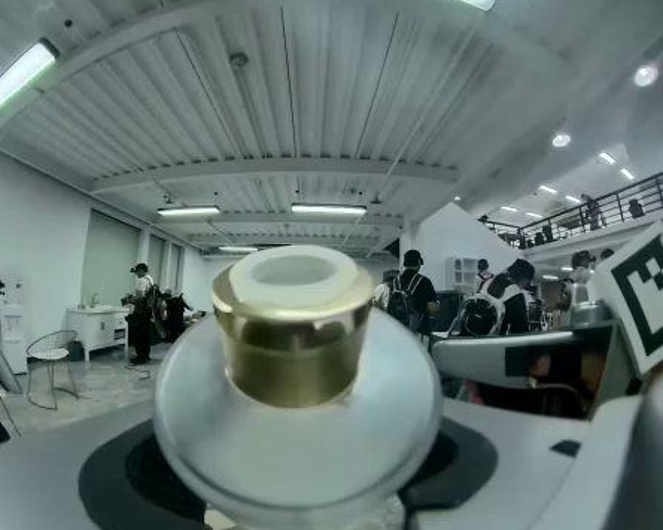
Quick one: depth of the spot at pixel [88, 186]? 84.1 inches.
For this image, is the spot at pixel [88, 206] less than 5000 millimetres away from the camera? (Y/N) Y.
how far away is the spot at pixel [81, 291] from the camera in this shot 88.1 inches.
